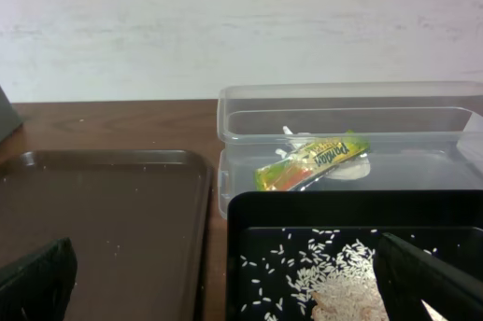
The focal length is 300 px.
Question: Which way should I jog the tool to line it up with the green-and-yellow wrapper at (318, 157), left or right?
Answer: Right.

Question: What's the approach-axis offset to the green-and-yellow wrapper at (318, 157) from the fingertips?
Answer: 24.5 cm.

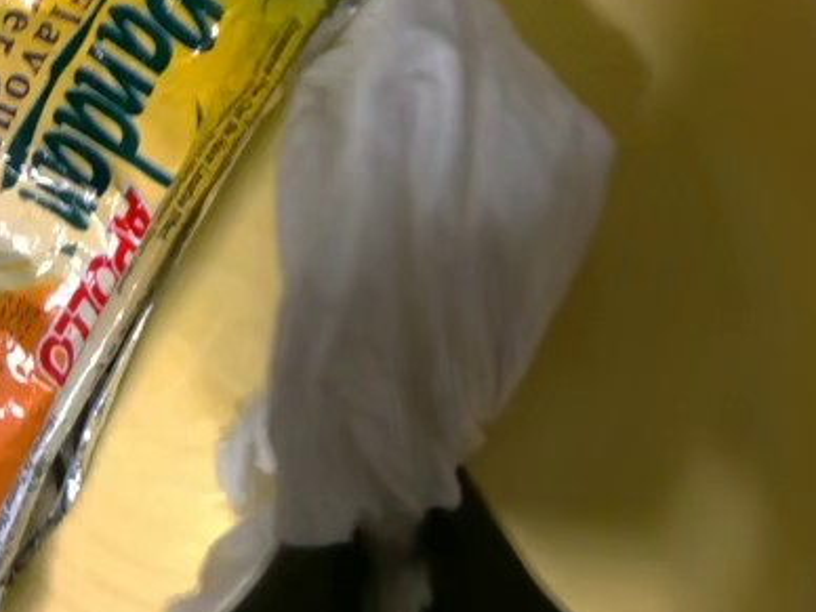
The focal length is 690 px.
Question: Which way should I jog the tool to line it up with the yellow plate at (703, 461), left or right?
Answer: Right.

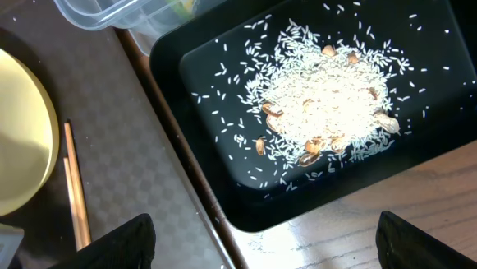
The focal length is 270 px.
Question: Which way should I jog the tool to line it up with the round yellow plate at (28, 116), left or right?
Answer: Left.

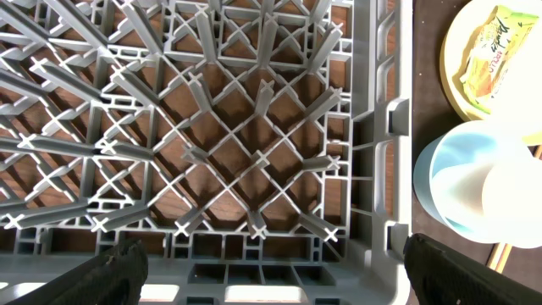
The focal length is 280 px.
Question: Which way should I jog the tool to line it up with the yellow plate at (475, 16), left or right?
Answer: Right.

